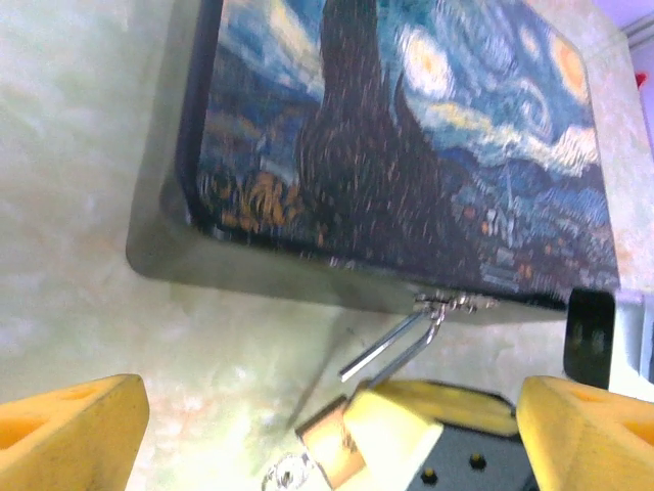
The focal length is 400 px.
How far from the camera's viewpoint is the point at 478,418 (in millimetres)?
149

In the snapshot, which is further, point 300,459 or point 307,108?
point 300,459

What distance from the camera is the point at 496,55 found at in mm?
196

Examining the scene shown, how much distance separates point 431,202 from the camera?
14.6 cm

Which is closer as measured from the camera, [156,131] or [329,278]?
[329,278]

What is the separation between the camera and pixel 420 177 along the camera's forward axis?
14.5 cm

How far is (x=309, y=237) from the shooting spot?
11.3 cm

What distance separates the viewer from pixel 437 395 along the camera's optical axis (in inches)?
6.71

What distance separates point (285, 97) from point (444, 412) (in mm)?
125

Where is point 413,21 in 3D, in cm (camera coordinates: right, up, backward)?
(3.5, 9.1, -16.2)

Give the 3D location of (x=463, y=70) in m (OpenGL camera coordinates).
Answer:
(0.060, 0.077, -0.176)

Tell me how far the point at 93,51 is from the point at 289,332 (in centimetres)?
15.3

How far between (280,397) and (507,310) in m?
0.11

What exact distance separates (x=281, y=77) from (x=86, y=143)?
9.6 centimetres

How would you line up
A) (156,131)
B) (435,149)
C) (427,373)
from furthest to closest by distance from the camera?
1. (427,373)
2. (156,131)
3. (435,149)

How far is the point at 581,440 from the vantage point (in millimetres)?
71

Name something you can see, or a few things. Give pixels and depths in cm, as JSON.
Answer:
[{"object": "painted tin", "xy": [409, 133], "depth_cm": 14.6}, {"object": "padlock", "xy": [329, 442], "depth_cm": 17.0}]

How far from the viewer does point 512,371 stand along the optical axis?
291mm
